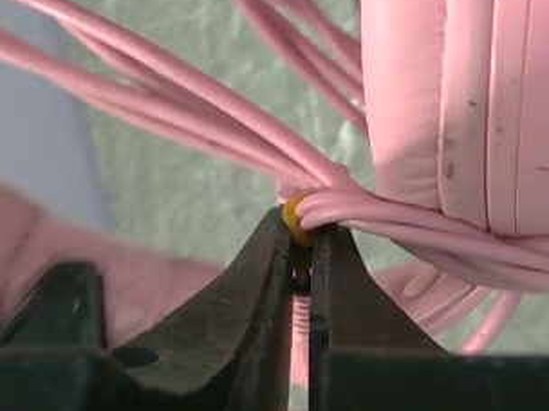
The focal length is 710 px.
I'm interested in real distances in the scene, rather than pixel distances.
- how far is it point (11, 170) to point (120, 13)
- Measured in 3D, the distance from point (11, 170) to point (120, 13) is 20.4 centimetres.
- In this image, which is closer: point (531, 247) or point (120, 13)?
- Between point (531, 247) and point (120, 13), the one closer to the camera is point (531, 247).
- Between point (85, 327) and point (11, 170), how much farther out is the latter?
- Relative to the camera, point (11, 170) is deeper than point (85, 327) by 52.8 centimetres.
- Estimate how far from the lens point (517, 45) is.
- Point (517, 45) has a depth from the camera of 9.0 centimetres.
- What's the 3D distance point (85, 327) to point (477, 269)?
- The distance of point (85, 327) from point (477, 269) is about 12.8 centimetres.
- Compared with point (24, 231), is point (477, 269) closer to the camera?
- yes
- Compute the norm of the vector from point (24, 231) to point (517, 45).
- From point (24, 231) to point (517, 45) it is 16.2 centimetres.
